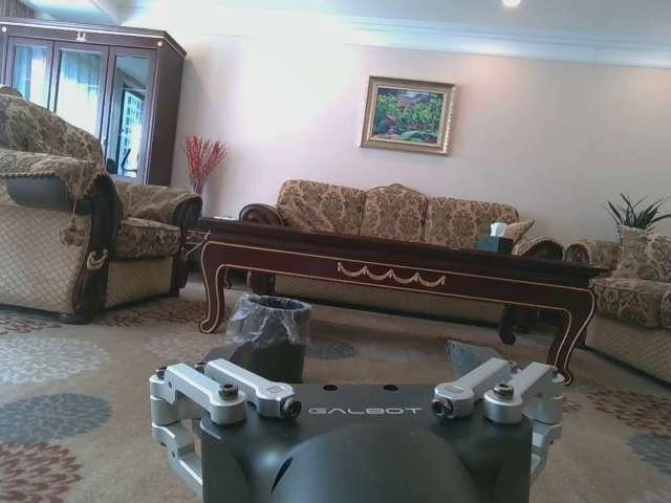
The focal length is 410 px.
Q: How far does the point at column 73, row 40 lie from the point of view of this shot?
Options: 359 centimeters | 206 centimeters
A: 359 centimeters
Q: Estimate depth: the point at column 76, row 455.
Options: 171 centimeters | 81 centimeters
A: 81 centimeters
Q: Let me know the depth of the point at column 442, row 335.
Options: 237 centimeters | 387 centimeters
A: 237 centimeters
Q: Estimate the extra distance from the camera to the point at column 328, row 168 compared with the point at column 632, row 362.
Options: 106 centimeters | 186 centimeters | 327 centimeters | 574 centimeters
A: 186 centimeters
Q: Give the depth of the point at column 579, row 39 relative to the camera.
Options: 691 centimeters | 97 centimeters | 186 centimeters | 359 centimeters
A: 359 centimeters
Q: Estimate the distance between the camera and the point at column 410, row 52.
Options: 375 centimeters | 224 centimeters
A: 375 centimeters
